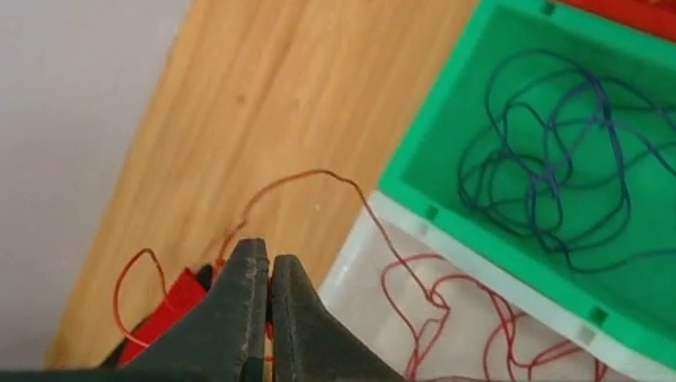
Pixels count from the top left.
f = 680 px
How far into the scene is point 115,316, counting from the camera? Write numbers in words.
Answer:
fifty-six centimetres
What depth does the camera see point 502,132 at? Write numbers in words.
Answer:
forty centimetres
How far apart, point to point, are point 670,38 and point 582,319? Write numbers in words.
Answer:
thirteen centimetres
